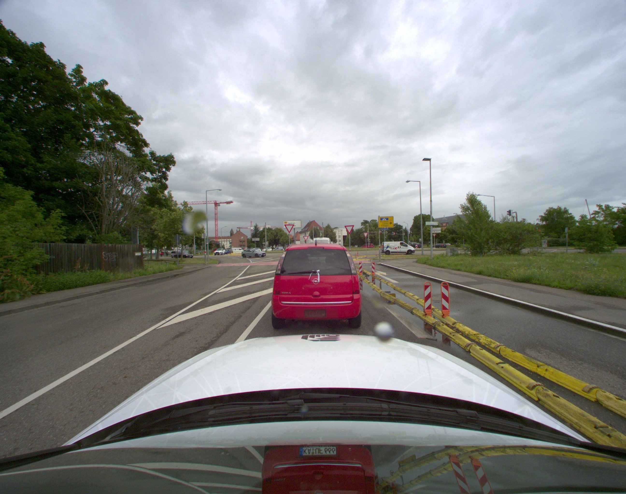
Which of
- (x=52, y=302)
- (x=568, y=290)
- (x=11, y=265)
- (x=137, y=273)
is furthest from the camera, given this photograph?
(x=137, y=273)

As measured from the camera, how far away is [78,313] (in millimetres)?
6216

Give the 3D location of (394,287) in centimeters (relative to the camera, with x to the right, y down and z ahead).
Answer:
(276, 149, 840)

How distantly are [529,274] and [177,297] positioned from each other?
1223 centimetres

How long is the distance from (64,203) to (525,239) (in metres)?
33.2

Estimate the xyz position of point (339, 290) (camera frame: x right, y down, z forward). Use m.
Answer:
(0.38, 0.76, 4.05)

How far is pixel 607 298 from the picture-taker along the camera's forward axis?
5.70 m

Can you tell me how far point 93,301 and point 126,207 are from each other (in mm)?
9021

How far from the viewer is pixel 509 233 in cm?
2081

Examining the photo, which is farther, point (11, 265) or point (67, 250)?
point (67, 250)

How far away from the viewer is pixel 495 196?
139 feet

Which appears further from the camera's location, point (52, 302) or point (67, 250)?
point (67, 250)

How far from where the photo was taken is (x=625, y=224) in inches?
1607

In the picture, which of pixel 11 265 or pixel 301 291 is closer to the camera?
pixel 301 291

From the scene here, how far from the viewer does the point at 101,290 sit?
31.8 feet

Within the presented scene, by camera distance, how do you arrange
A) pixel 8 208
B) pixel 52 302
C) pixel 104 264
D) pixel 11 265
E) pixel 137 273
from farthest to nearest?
pixel 137 273 > pixel 104 264 > pixel 8 208 > pixel 11 265 > pixel 52 302

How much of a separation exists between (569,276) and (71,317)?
593 inches

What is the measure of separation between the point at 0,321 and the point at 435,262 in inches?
719

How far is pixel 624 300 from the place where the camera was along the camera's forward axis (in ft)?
17.6

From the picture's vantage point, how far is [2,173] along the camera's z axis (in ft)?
31.7

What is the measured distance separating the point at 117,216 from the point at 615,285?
23.1 m

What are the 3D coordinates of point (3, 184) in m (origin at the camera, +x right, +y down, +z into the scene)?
(-15.00, -2.91, 11.21)

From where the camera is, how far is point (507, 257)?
16.1 meters
